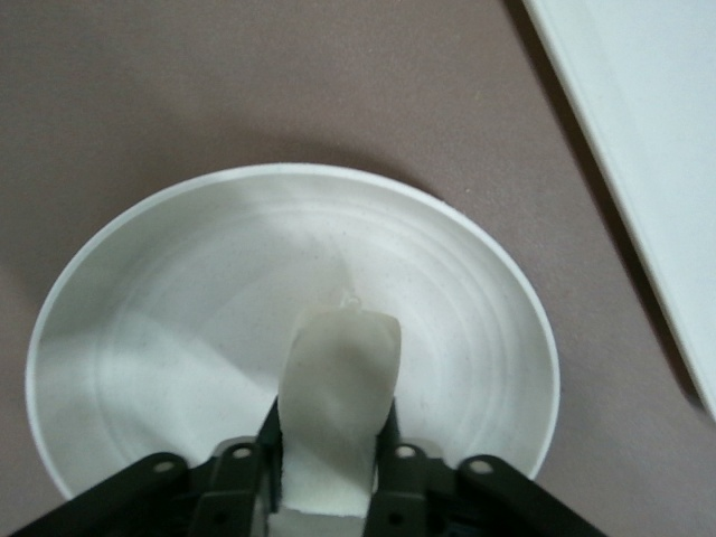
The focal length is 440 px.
Compare the depth of the point at (241, 365) and the point at (237, 199); which is closer to the camera? Answer: the point at (237, 199)
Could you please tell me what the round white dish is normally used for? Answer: Holding or serving food
The spot located at (339, 408) or the point at (254, 474), which one's closer? Answer: the point at (254, 474)
Can you estimate how far the spot located at (339, 408) is from the point at (633, 442)? Don't use digits. Answer: seventeen centimetres
i need the depth for the point at (94, 59)
Don't use digits. Answer: fourteen centimetres
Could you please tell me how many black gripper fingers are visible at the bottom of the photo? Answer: There are two black gripper fingers visible.
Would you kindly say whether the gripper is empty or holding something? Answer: The gripper is holding something between its fingers.
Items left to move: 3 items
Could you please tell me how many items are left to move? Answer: There are 3 items left to move.
